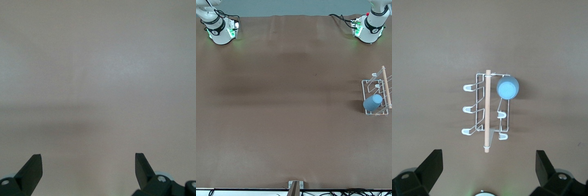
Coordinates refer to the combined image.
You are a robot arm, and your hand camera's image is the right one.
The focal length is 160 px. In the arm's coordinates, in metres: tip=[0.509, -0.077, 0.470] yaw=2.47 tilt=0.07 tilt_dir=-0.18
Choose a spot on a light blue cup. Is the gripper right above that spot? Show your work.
Light blue cup: pixel (508, 88)
Spot straight below the gripper: (503, 100)
Error right in the image ≈ 0.018 m
Error up in the image ≈ 0.059 m
Image right, in the arm's axes = (cos(yaw), sin(yaw)) = (cos(2.47), sin(2.47)) = (-0.783, 0.622)
Image up, in the arm's axes = (-sin(yaw), cos(yaw)) = (-0.622, -0.783)
Move = error right · image right + error up · image up = 0.018 · (-0.783, 0.622) + 0.059 · (-0.622, -0.783) = (-0.051, -0.035) m
Goal = tip + move = (0.509, -0.077) + (-0.051, -0.035) = (0.458, -0.112) m
Length of the move = √((-0.051)² + (-0.035)²) = 0.062 m
Lined up (within 0.02 m)? 0.062 ≥ 0.02, so no
